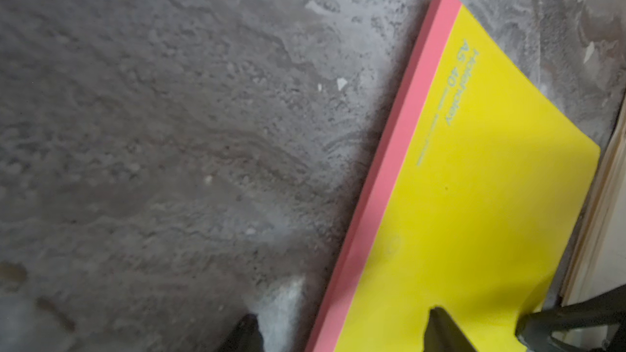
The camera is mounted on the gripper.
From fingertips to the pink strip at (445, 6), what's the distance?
~0.099 metres
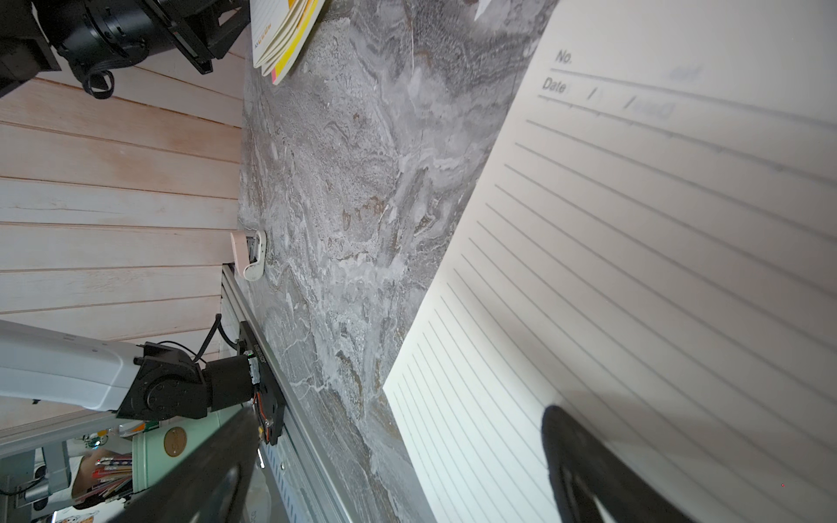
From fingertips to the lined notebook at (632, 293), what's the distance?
~0.086 metres
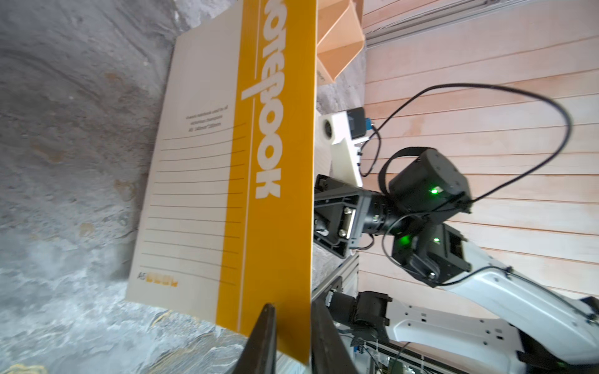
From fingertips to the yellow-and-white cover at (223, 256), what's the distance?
~0.046 metres
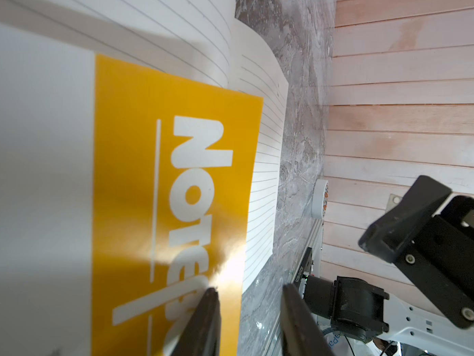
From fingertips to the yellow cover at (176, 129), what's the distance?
~0.070 metres
